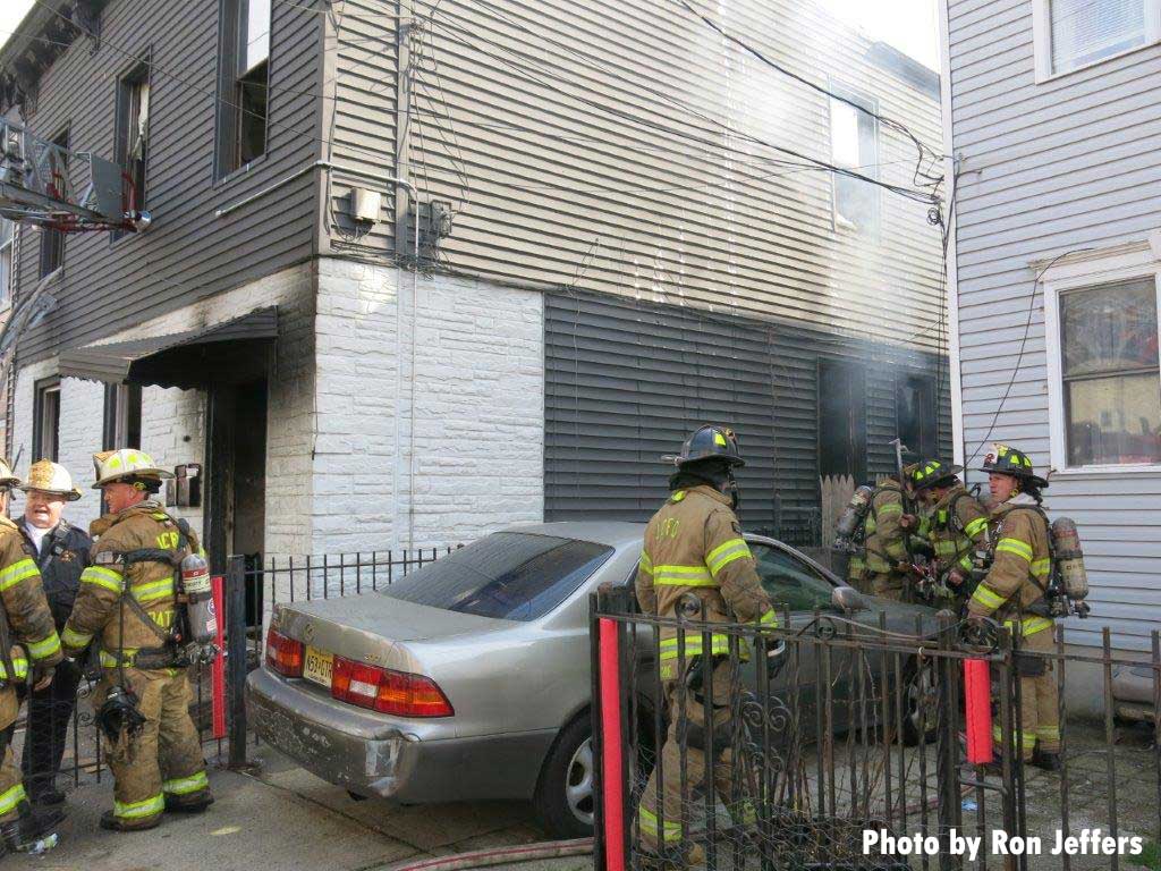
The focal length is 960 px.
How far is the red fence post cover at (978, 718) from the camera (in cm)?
255.1
